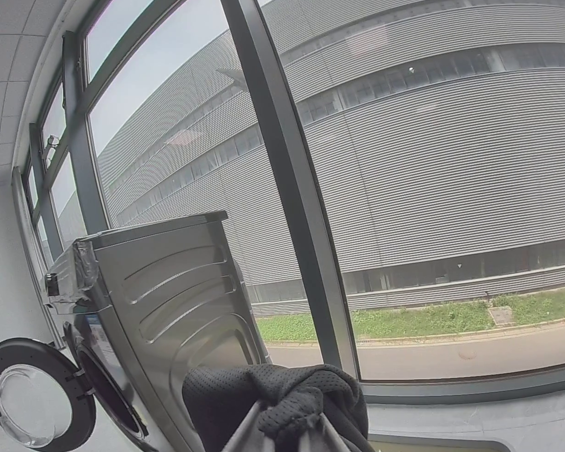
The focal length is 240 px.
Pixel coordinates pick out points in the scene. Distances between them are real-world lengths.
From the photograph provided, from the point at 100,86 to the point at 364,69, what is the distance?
168.7 cm

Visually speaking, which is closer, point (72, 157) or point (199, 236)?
point (199, 236)

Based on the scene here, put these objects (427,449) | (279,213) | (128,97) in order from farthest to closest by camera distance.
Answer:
(128,97) > (279,213) > (427,449)

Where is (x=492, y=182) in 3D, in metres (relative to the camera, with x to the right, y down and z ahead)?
(0.570, -0.146, 0.534)

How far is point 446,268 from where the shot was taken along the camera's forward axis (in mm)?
631

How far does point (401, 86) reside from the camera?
2.015 ft

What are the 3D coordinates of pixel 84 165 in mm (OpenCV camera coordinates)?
(-1413, -504, 1435)

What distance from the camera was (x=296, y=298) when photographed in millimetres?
870

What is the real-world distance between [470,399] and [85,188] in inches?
94.76

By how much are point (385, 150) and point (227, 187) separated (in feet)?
1.943

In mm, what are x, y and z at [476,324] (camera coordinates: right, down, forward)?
(638, 290, 600)

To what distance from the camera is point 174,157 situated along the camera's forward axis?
3.547 ft

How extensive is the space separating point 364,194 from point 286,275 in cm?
39.9

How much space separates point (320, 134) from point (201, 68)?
24.86 inches

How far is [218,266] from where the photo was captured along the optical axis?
0.601 m

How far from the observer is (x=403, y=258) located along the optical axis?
0.687 m

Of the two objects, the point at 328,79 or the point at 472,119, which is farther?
the point at 328,79

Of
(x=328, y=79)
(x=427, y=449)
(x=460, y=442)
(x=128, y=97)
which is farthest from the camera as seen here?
(x=128, y=97)

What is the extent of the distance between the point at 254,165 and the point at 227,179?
5.43 inches

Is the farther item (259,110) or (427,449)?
(259,110)

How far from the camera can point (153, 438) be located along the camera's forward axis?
1.189 feet

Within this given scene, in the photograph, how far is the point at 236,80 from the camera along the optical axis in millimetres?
871

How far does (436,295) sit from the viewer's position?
65.4cm
